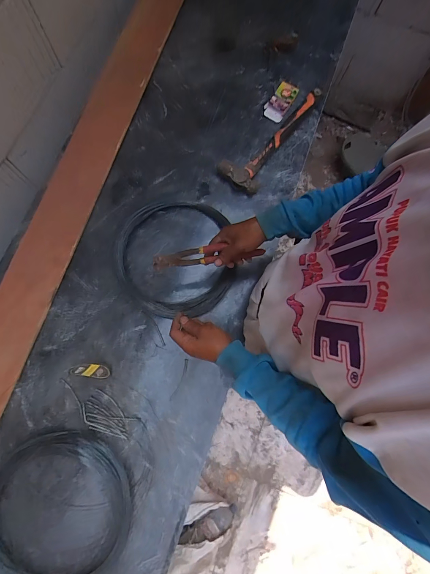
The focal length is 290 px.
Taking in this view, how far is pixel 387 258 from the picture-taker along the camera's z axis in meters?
0.245

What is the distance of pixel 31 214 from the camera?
0.734 meters

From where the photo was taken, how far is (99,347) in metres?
0.671

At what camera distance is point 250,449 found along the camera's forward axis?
133.8cm

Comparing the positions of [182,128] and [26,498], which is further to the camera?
[182,128]

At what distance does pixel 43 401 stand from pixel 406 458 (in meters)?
0.675

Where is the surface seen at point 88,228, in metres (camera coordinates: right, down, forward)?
(-0.314, -0.144, 0.728)

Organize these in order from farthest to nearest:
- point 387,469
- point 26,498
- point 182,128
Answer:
point 182,128
point 26,498
point 387,469

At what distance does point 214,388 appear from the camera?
66.4 centimetres

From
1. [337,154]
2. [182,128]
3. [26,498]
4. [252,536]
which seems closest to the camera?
[26,498]

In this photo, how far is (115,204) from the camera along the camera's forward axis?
738 mm

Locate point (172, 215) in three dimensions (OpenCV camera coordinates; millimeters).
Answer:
(-105, -178, 732)

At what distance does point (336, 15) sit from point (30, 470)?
1499 mm

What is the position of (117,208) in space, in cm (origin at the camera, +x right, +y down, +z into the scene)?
(-24.5, -19.6, 73.4)

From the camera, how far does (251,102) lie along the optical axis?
80.9 cm

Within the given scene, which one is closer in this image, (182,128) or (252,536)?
(182,128)

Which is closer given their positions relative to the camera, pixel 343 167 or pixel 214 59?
pixel 214 59

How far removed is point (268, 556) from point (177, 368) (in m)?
1.154

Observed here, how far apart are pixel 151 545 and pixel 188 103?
1044 millimetres

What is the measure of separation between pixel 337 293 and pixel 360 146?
5.514 ft

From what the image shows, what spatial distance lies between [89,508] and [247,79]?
3.687 feet

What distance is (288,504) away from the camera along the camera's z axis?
4.231 feet

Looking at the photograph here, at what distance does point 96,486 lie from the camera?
0.618m
